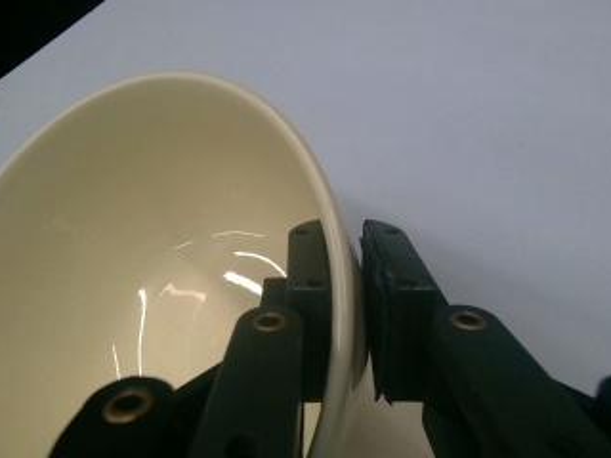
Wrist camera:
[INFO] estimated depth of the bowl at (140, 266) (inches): 7
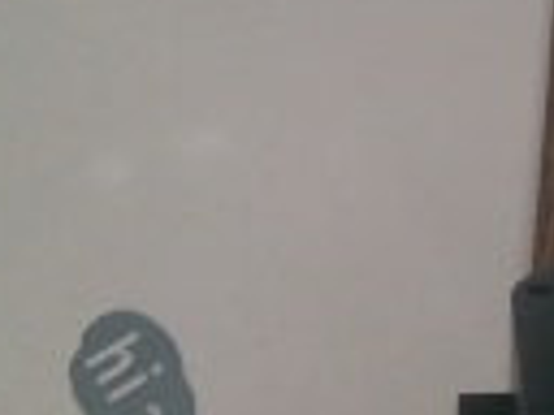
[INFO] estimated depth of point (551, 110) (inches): 8
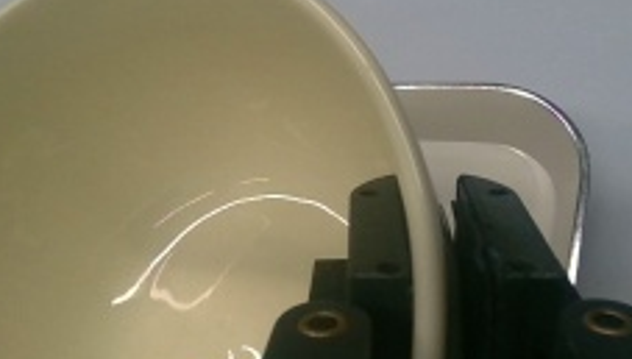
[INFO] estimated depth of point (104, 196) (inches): 7
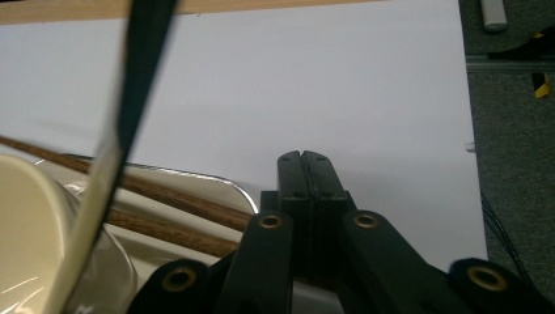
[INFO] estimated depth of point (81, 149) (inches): 7
